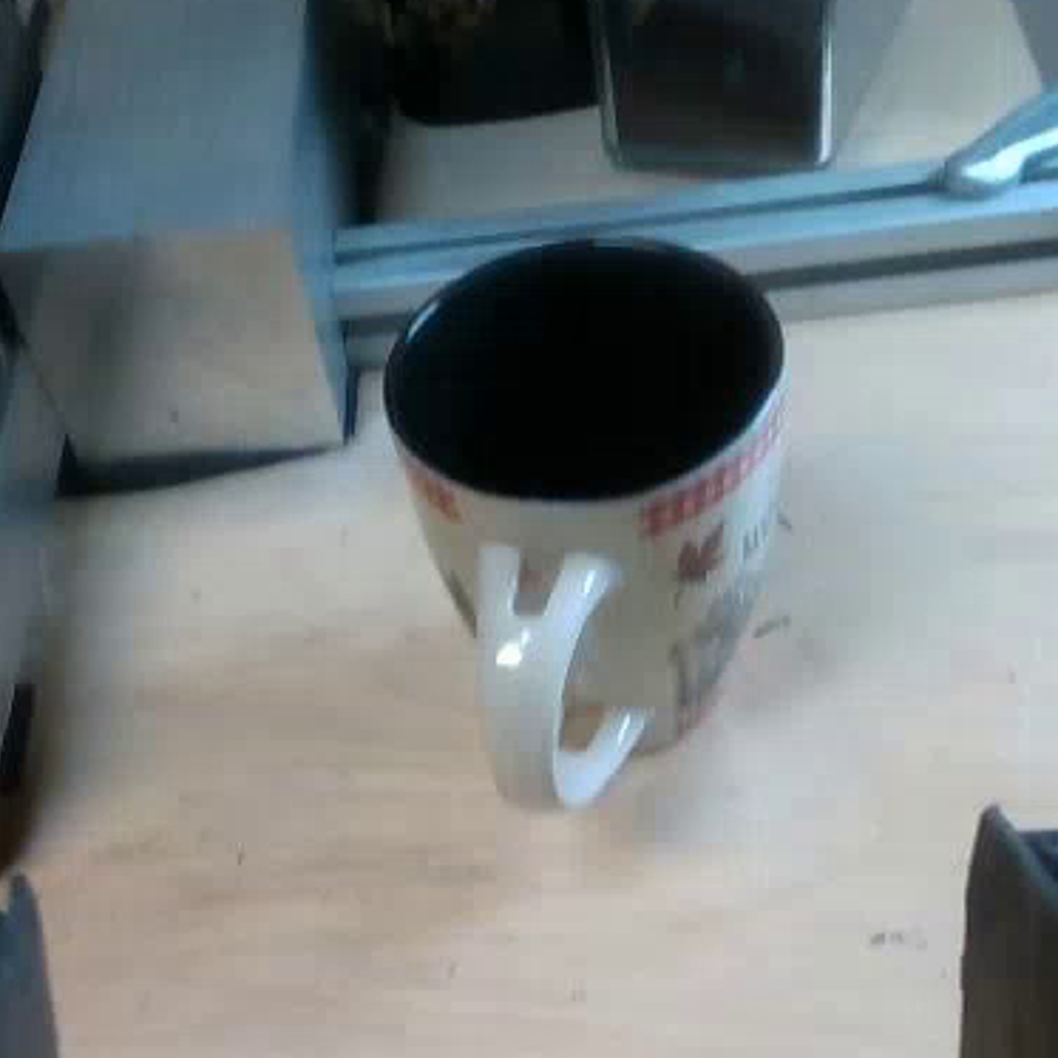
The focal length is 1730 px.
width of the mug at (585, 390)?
Around 2.9 in.
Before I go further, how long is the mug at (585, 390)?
Around 4.5 in.
